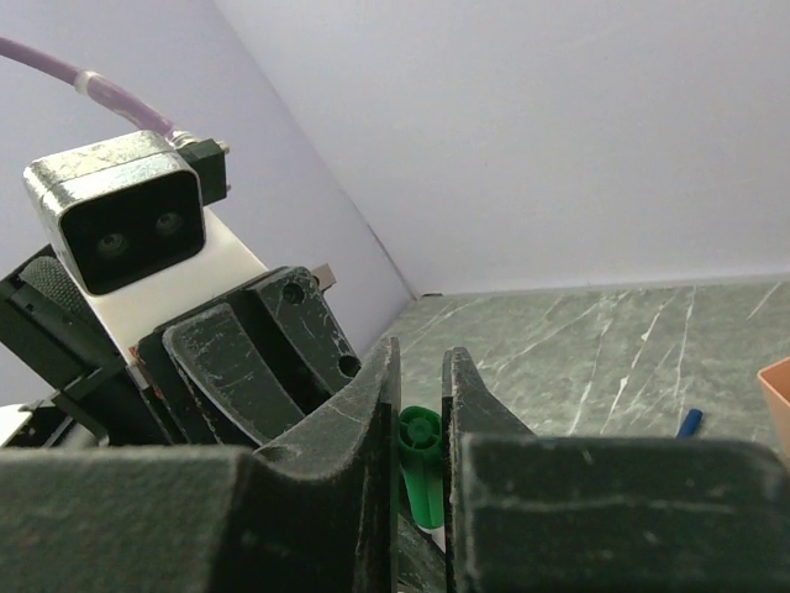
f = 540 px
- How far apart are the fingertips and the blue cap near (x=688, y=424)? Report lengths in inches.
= 16.2
